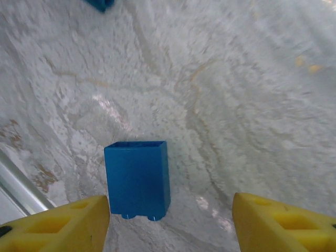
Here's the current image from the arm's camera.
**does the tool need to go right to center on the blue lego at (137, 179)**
No

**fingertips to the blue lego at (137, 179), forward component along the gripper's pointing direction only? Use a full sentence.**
For the fingertips to be even with the blue lego at (137, 179), the arm must advance 0.7 in.

